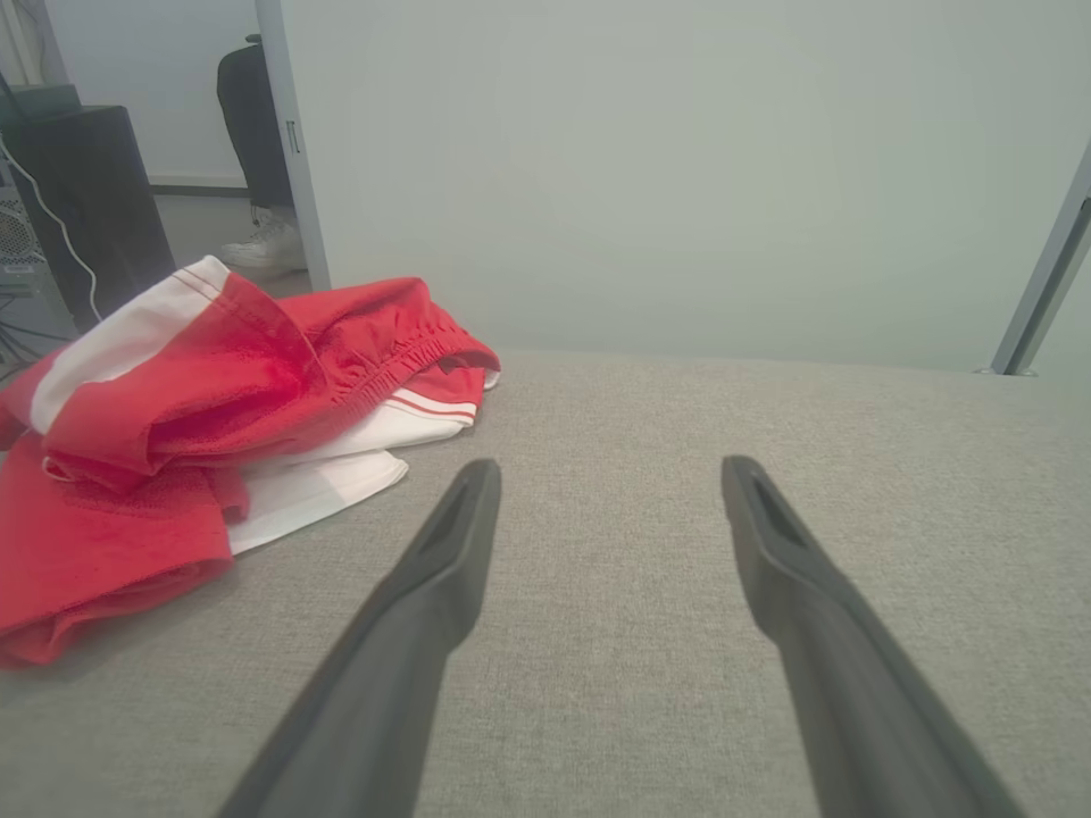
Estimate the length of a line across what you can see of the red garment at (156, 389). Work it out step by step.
Physical size: about 10.0 cm
Edges: (110, 316), (237, 517)
Size in the image = sqrt((237 - 110)^2 + (517 - 316)^2) = 238 px
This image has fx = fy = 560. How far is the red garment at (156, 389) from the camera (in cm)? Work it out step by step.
Depth = focal length * physical size / size in the image = 560 * 10.0 / 238 = 23.5 cm
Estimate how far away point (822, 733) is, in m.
0.063
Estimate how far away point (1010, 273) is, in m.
0.754
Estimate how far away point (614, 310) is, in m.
0.777
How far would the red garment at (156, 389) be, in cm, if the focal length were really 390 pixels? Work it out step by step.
Depth = focal length * physical size / size in the image = 390 * 10.0 / 238 = 16.4 cm
